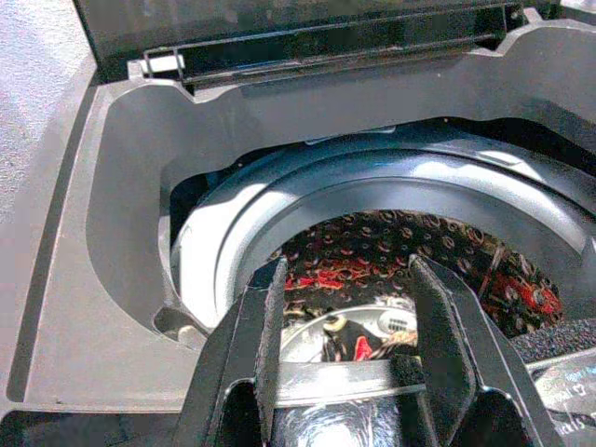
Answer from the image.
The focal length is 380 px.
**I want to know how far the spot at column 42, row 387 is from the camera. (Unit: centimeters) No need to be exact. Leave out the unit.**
11

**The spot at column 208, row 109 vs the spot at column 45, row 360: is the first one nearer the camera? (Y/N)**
N.

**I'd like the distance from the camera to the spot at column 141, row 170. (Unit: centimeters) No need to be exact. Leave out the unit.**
27

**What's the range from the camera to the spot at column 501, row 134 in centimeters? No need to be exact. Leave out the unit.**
45

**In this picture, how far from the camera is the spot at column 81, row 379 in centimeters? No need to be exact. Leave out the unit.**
12

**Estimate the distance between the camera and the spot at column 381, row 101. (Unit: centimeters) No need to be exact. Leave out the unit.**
37

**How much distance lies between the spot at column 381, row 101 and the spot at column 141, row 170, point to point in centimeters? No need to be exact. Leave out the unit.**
23

